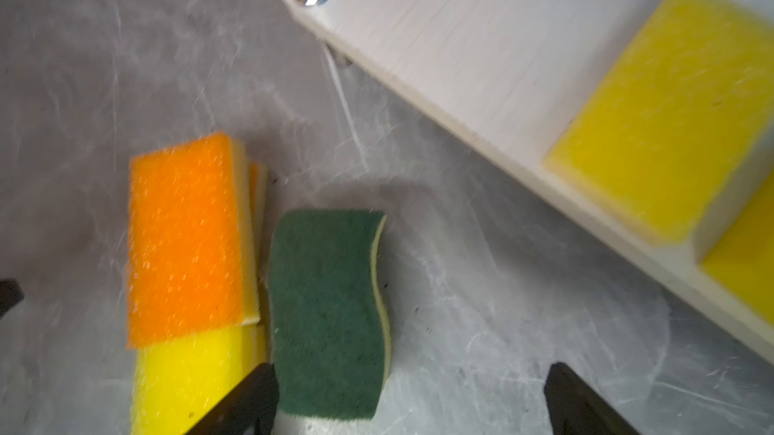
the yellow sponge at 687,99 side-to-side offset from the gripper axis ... 13.1 centimetres to the right
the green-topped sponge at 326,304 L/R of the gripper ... left
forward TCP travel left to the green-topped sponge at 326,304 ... 7.2 centimetres
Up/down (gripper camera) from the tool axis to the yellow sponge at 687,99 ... up
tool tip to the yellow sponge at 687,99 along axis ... 8.5 centimetres
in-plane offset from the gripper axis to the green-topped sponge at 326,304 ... 5.0 centimetres to the left; 3.8 centimetres down
